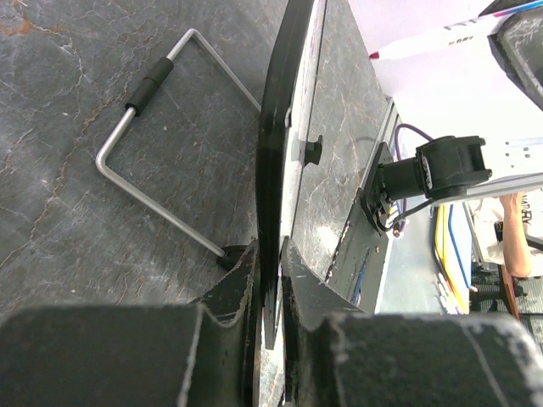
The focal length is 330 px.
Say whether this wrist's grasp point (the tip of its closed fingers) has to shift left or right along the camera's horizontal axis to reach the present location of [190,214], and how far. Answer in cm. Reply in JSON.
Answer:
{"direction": "left", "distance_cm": 5.7}

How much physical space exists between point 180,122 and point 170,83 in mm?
29

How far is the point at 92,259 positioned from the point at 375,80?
0.669m

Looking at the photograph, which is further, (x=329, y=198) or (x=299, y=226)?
(x=329, y=198)

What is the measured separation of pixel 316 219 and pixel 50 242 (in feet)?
0.866

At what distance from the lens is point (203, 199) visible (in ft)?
0.789

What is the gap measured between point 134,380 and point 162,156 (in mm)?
206

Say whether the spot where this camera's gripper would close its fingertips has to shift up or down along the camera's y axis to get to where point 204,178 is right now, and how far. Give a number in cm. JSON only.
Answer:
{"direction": "up", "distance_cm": 3.9}

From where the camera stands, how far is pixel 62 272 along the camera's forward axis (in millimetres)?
158

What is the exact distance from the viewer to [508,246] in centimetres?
132.0

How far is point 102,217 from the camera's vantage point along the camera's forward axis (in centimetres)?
17.9

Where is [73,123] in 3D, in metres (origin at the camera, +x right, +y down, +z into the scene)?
(-0.109, -0.043, 0.177)

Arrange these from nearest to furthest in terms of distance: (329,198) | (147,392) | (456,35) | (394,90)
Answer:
1. (147,392)
2. (456,35)
3. (329,198)
4. (394,90)

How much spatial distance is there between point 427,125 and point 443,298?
0.409 m

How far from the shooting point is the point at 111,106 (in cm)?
19.7

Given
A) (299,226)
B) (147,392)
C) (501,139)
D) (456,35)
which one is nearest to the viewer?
(147,392)

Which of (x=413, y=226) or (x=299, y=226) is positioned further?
(x=413, y=226)

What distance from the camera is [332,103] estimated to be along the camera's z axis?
0.473 m

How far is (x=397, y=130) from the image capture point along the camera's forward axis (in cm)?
73.2

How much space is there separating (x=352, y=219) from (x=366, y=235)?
0.045 metres

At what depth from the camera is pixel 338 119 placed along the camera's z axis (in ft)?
1.573

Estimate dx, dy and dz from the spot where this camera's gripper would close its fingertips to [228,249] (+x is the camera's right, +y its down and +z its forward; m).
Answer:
(-0.033, 0.014, 0.099)

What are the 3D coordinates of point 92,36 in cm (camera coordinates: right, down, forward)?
(-10.9, -10.0, 19.5)

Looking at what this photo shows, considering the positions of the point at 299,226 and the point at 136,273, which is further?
the point at 299,226

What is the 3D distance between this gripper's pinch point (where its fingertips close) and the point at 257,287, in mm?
39

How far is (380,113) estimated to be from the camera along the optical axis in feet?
2.210

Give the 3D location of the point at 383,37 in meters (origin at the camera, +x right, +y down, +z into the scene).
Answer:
(0.219, -0.344, 0.680)
